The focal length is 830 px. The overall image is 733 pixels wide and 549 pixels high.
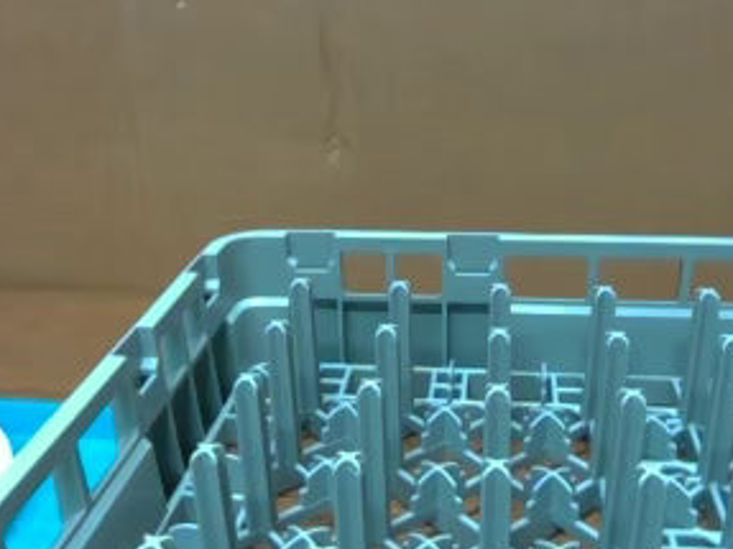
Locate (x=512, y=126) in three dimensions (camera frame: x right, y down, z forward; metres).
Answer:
(0.101, -0.101, 0.574)

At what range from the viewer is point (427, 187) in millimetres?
603

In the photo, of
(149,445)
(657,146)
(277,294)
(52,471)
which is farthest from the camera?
(657,146)

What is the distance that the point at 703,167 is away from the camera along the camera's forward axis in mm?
558

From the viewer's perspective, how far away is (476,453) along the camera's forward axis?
44.3 centimetres

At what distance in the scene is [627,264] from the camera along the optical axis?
0.52 metres

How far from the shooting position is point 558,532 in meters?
0.39

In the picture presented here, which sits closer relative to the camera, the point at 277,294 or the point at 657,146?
the point at 277,294

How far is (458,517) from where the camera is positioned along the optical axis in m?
0.38

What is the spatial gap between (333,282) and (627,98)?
0.771 feet

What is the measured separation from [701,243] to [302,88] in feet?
0.96

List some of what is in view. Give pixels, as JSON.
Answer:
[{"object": "dish rack", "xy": [609, 455]}]

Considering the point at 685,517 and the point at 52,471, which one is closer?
the point at 52,471

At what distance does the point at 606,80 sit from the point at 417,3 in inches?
5.31

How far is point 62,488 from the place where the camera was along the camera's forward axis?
1.000ft

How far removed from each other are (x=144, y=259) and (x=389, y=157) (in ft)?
0.73

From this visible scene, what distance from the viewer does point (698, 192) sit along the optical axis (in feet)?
1.85

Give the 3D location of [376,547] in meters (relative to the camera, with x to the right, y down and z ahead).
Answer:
(0.005, 0.125, 0.371)
